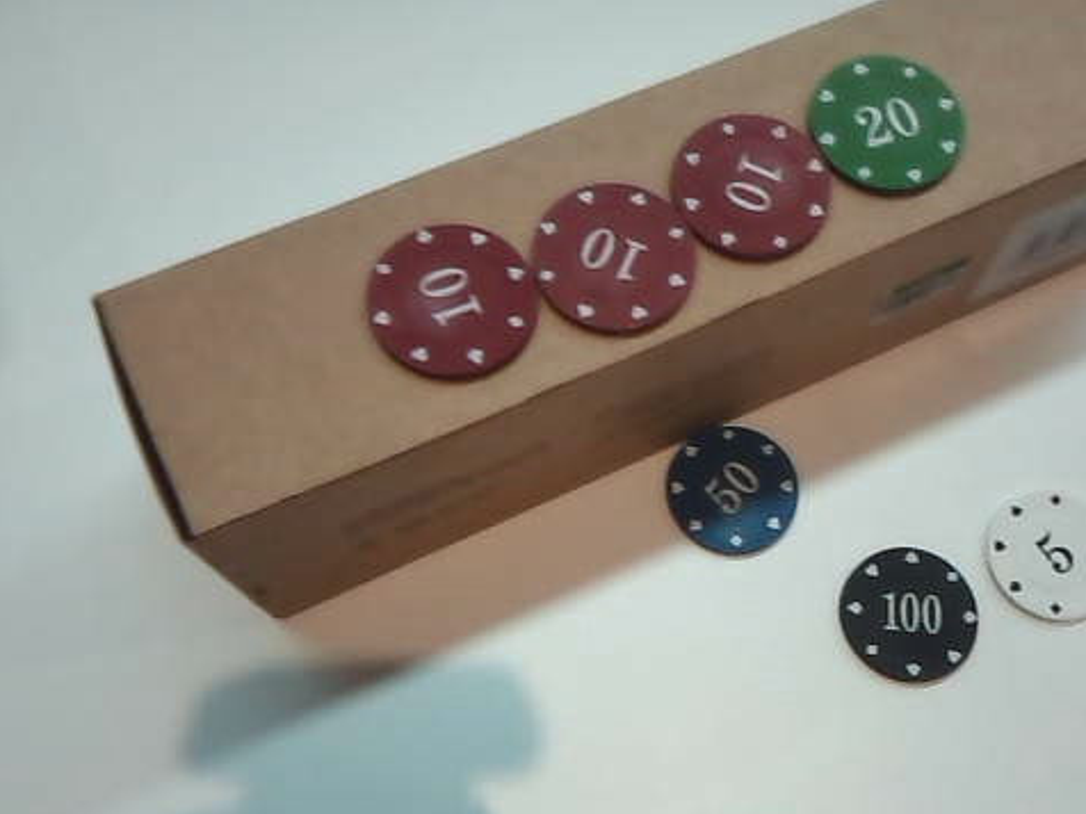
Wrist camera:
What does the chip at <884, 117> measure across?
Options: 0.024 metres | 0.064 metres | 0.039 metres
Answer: 0.039 metres
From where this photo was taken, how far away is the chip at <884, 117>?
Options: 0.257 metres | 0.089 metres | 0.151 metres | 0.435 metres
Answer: 0.257 metres
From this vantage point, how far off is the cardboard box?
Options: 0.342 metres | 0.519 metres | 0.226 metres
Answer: 0.226 metres
